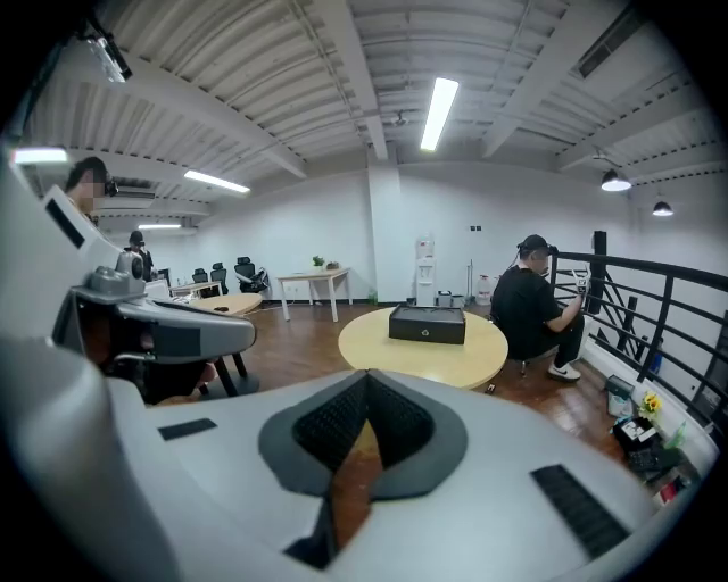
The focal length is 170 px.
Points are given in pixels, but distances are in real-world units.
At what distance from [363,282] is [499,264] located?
263.0 centimetres

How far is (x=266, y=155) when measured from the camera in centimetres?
204.0

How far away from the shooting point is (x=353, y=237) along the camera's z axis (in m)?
3.210

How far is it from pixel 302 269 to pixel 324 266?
1.870 ft

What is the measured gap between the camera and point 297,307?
11.303ft

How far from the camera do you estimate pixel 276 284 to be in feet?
12.461

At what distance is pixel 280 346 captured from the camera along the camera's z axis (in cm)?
194.7

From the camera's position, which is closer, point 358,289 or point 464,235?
point 464,235

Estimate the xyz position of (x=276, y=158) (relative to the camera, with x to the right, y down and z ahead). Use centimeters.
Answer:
(-143.6, -212.4, 219.4)

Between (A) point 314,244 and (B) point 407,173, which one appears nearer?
(B) point 407,173

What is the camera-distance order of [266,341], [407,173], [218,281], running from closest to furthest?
[266,341], [407,173], [218,281]

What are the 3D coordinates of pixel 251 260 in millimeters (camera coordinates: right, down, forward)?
(-2850, -720, 3810)

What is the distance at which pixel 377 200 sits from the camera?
279.6cm

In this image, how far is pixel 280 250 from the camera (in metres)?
3.586

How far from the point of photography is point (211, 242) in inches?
157.99

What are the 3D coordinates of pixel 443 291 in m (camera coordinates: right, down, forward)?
(1.427, 0.037, 3.011)

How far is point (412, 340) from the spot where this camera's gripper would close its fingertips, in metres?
0.466

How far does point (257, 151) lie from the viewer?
177.4 cm

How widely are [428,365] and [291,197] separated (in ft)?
13.089

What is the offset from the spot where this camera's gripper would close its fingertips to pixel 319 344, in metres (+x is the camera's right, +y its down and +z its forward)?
(-0.553, 0.613, 1.857)

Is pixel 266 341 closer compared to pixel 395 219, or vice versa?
pixel 266 341

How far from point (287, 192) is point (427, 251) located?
10.320 ft

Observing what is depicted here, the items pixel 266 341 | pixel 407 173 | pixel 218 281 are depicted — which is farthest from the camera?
pixel 218 281

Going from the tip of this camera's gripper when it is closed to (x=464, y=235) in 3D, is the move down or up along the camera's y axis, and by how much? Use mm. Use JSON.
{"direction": "up", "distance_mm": 1011}

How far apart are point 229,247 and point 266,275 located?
5.148 feet

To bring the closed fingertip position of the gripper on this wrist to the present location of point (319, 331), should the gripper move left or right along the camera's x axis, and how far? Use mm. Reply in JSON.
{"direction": "left", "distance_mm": 648}

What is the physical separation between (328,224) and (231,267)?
312.4 centimetres
